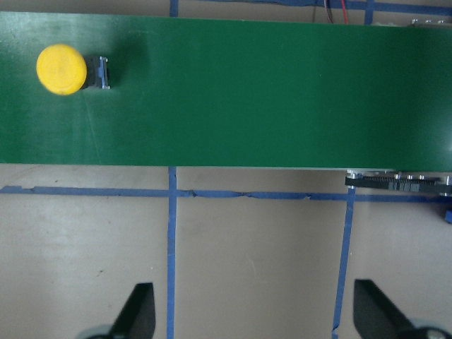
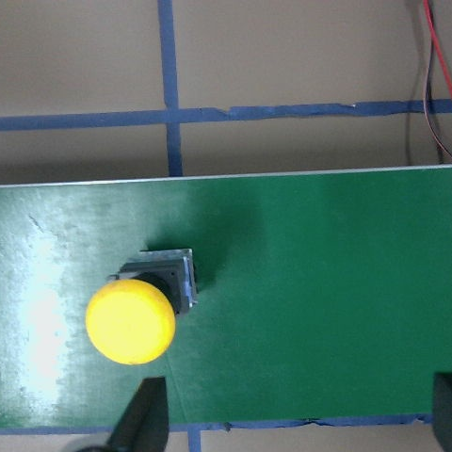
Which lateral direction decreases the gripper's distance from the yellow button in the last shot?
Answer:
left
